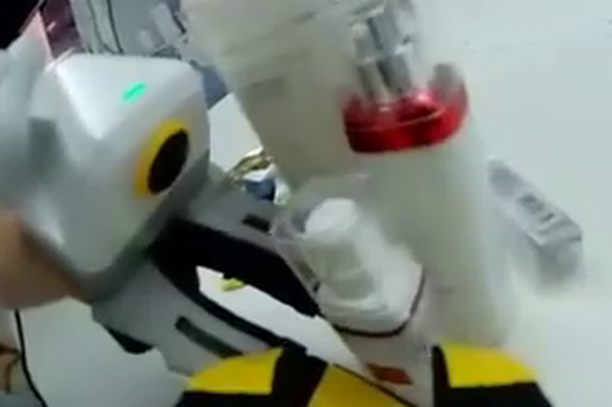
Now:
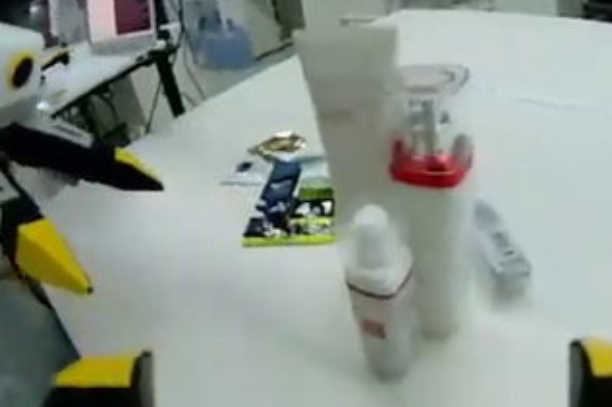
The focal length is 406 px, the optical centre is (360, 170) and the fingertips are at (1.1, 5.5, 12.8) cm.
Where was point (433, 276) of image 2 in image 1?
[461, 275]
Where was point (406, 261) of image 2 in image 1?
[410, 269]
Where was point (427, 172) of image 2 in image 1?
[401, 124]
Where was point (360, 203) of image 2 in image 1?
[315, 202]
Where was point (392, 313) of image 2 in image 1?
[411, 349]
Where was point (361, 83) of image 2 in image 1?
[285, 26]
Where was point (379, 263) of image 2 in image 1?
[364, 283]
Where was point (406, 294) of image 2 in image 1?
[422, 317]
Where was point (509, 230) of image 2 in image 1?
[538, 190]
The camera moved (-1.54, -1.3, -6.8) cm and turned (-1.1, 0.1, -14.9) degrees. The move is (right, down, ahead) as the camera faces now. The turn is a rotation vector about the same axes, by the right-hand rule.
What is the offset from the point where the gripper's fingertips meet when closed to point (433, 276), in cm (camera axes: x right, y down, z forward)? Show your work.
In image 1: (461, 275)
Lens distortion: small
Without the rotation = (461, 275) rotated by (1.1, -0.1, 14.9) degrees = (431, 289)
Parallax in y = 289 − 276 = 13 px
Pixels from centre = 289 − 170 = 119 px
Depth = (focal length × move down − pixels from centre × move ahead) / parallax = (406 × (-1.3) − 119 × (-6.8)) / 13 = (-527.8 − (-809.2)) / 13 = 281.4 / 13 = 21.6 cm
Right of the camera ≈ 4.0 cm
Down from the camera ≈ 5.9 cm
Offset = (right, down, depth) − fingertips = (4.0, 5.9, 21.6) − (1.1, 5.5, 12.8) = (2.9, 0.4, 8.8) cm
Is that point where the fingertips would close? no
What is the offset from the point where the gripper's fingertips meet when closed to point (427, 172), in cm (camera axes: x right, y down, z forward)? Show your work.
In image 1: (401, 124)
Lens distortion: small
Without the rotation = (401, 124) rotated by (1.1, -0.1, 14.9) degrees = (412, 128)
Parallax in y = 128 − 172 = -44 px
Pixels from centre = 128 − 170 = -42 px
Depth = (focal length × move down − pixels from centre × move ahead) / parallax = (406 × (-1.3) − (-42) × (-6.8)) / (-44) = (-527.8 − 285.6) / (-44) = -813.4 / (-44) = 18.5 cm
Right of the camera = (x − centre x) × depth / focal length = (427 − 360) × 18.5 / 406 = 3.1 cm
Down from the camera = (y − centre y) × depth / focal length = (172 − 170) × 18.5 / 406 = 0.1 cm
Offset = (right, down, depth) − fingertips = (3.1, 0.1, 18.5) − (1.1, 5.5, 12.8) = (2.0, -5.4, 5.7) cm
Is that point where the fingertips would close? no
